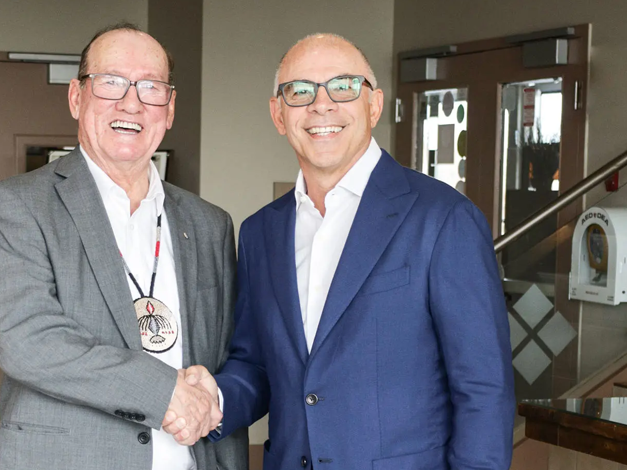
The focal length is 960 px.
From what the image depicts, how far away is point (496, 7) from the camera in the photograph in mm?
5452

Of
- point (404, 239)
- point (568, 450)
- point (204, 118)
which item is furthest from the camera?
point (204, 118)

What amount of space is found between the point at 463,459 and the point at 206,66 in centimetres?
397

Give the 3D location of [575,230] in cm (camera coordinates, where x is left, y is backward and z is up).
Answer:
(-122, -460, 2)

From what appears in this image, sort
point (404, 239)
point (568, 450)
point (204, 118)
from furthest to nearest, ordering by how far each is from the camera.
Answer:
point (204, 118)
point (568, 450)
point (404, 239)

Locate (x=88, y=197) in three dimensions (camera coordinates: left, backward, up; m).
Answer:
(0.49, -2.05, 0.08)

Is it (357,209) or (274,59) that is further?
(274,59)

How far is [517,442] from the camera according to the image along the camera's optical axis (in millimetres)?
4637

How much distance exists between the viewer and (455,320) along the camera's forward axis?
1.87m

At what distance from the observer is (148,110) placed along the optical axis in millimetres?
2114

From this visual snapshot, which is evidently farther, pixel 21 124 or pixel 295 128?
pixel 21 124

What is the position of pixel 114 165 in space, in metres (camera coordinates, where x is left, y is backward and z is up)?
(0.45, -2.13, 0.16)

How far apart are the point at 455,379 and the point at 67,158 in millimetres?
968

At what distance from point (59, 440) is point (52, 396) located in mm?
98

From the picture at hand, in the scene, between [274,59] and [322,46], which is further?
[274,59]

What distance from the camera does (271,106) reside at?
7.14 ft

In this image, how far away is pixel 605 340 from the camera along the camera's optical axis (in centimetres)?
451

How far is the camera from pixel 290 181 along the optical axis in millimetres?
5692

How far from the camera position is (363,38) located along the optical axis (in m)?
6.10

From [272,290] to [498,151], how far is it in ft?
11.7

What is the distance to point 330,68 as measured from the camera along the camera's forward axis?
208 centimetres

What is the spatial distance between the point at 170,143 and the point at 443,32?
1814 millimetres

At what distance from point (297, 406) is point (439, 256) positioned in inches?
17.1
